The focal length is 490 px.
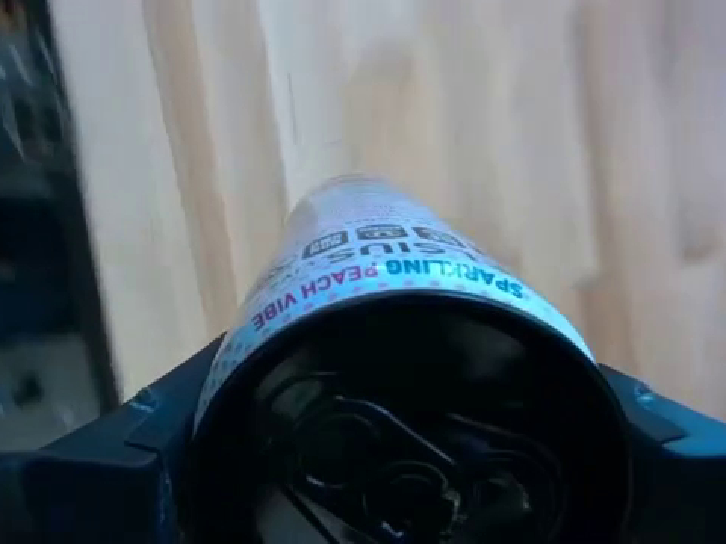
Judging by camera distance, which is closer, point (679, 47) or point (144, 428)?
point (144, 428)

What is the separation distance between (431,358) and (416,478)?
1.8 centimetres

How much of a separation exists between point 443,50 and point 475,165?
69 mm

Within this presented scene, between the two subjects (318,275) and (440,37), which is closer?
(318,275)

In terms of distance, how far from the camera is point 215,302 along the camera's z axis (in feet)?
1.04

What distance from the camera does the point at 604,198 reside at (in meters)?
0.28

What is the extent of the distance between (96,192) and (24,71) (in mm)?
90

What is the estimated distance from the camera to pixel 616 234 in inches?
11.26

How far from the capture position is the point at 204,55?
11.91 inches

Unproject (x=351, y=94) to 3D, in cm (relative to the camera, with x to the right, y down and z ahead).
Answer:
(-0.7, -10.7, 29.5)

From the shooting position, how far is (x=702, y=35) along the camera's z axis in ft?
0.89

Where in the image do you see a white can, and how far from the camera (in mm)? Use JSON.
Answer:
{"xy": [386, 272], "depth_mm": 73}

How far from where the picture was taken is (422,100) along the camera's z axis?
291 millimetres

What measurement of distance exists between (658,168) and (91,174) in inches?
13.70

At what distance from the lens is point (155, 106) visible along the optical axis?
30.9cm

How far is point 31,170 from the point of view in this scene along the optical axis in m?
0.32

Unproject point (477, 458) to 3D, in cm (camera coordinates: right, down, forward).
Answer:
(1.7, 2.8, 7.3)

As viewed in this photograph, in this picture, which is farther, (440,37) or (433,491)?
(440,37)
